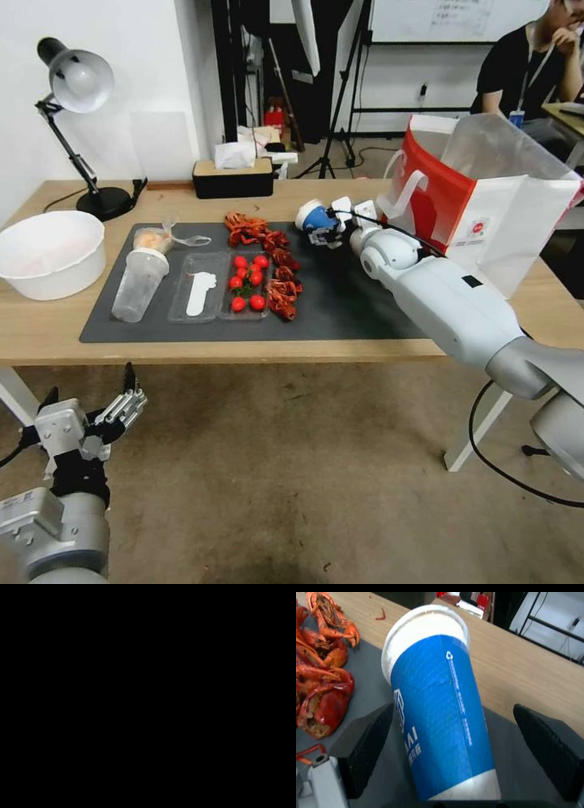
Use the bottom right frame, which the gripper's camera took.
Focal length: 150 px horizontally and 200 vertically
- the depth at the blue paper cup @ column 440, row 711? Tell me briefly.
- Close to 101 mm.
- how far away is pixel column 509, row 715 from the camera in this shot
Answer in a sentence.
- It's roughly 201 mm from the lens.
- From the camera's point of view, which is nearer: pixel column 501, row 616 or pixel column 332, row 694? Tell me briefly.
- Looks like pixel column 332, row 694.
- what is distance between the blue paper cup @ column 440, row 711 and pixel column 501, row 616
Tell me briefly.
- Around 2474 mm.
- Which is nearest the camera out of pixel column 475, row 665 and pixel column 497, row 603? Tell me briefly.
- Closer: pixel column 475, row 665
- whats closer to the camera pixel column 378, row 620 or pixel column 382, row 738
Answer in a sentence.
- The closer one is pixel column 382, row 738.
